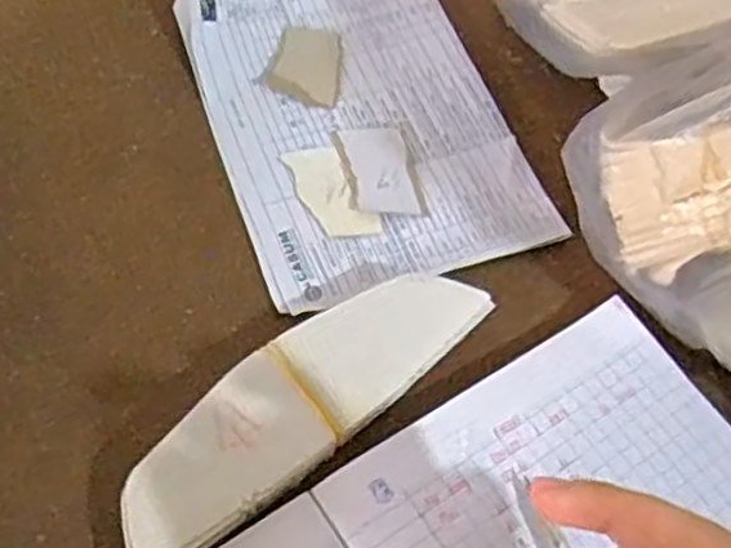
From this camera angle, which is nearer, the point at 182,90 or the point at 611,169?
the point at 611,169

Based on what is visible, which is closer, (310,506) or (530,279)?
(310,506)

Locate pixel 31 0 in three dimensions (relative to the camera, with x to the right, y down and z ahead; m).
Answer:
(-0.182, -0.149, 0.473)

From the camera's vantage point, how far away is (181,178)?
16.94 inches

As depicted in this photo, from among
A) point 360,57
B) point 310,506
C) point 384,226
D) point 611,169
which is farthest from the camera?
point 360,57

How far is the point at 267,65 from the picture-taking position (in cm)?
46.9

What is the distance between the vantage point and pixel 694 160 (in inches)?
14.41

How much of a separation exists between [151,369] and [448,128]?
0.199m

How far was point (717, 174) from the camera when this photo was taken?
36.2 centimetres

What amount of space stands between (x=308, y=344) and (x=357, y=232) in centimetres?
7.6

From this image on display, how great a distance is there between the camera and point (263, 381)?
0.365 meters

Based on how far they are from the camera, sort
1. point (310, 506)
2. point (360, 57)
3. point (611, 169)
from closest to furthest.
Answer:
point (310, 506)
point (611, 169)
point (360, 57)

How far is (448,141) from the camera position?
0.462 meters

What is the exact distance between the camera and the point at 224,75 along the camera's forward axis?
1.504ft

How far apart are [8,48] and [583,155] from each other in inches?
11.70

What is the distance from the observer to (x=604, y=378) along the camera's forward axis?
39.8cm

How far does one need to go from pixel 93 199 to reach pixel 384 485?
193mm

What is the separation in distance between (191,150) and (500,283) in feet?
0.541

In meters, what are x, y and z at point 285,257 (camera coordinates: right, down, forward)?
(-0.037, -0.008, 0.414)

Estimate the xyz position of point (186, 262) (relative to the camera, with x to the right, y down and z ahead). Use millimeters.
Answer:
(-83, -5, 408)

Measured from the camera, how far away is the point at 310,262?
41.5 centimetres

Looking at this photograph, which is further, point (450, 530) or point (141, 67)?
point (141, 67)

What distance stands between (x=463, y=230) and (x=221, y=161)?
4.87 inches
